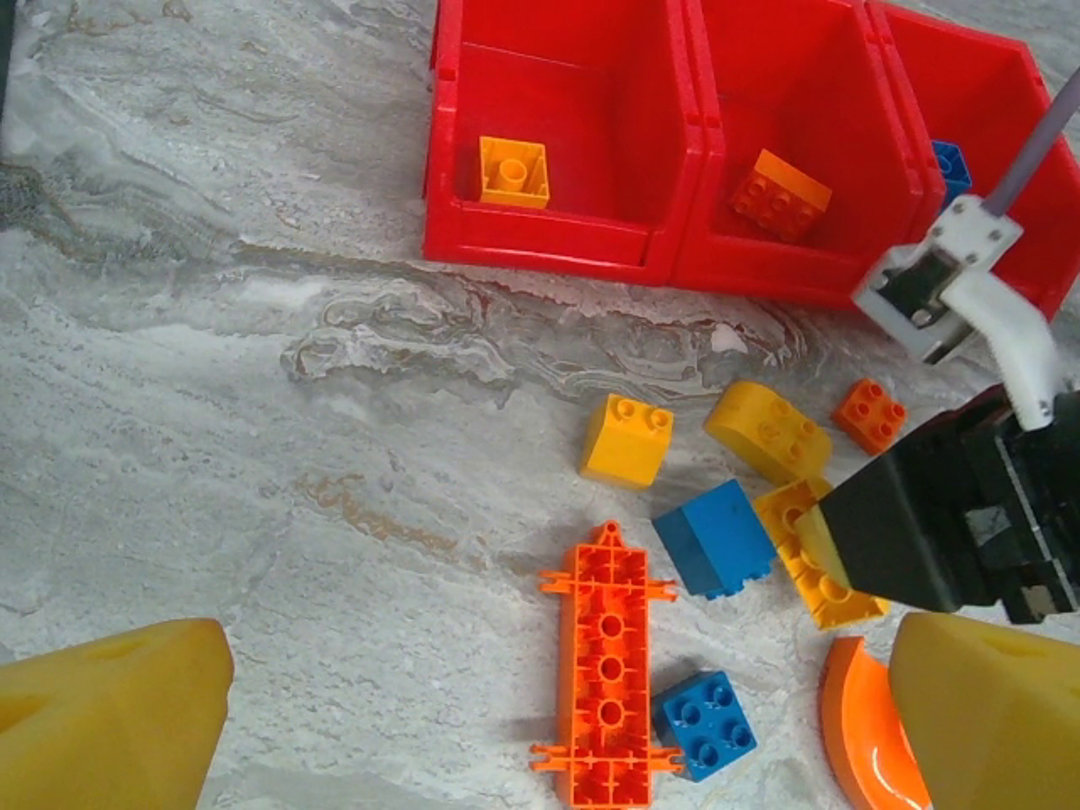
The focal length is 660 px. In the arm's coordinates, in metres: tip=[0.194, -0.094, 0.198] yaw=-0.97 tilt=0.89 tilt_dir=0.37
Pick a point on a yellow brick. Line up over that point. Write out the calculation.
Yellow brick: pixel (628, 437)
Going straight down, the gripper lands at: (428, 681)
Offset right in the image ≈ 0.078 m
Offset up in the image ≈ 0.100 m
Image right, in the arm's axes = (cos(yaw), sin(yaw)) = (cos(-0.97), sin(-0.97)) = (0.565, -0.825)
Image up, in the arm's axes = (-sin(yaw), cos(yaw)) = (0.825, 0.565)
Move = offset right × image right + offset up × image up = 0.078 × (0.565, -0.825) + 0.100 × (0.825, 0.565) = (0.127, -0.008) m
New position = tip + move = (0.194, -0.094) + (0.127, -0.008) = (0.321, -0.102) m
Distance to move = √(0.127² + (-0.008)²) = 0.127 m
Already lined up (within 0.02 m)? 0.127 ≥ 0.02, so no
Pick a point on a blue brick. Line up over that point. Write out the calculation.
Blue brick: pixel (718, 544)
Going straight down, the gripper lands at: (428, 681)
Offset right in the image ≈ 0.116 m
Offset up in the image ≈ 0.054 m
Image right, in the arm's axes = (cos(yaw), sin(yaw)) = (cos(-0.97), sin(-0.97)) = (0.565, -0.825)
Image up, in the arm's axes = (-sin(yaw), cos(yaw)) = (0.825, 0.565)
Move = offset right × image right + offset up × image up = 0.116 × (0.565, -0.825) + 0.054 × (0.825, 0.565) = (0.110, -0.065) m
New position = tip + move = (0.194, -0.094) + (0.110, -0.065) = (0.304, -0.159) m
Distance to move = √(0.110² + (-0.065)²) = 0.128 m
Already lined up (within 0.02 m)? 0.128 ≥ 0.02, so no
